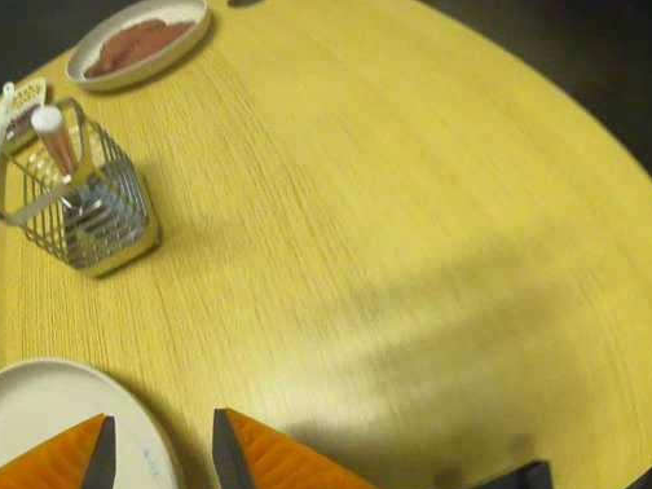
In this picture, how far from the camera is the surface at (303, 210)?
It's about 0.266 metres away.
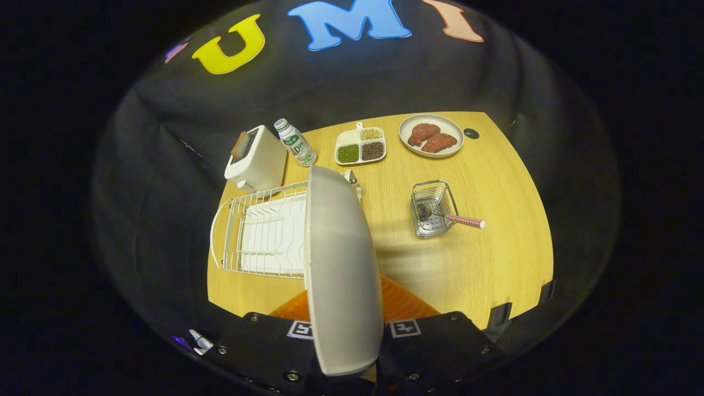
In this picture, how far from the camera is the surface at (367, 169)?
It's about 0.505 metres away.
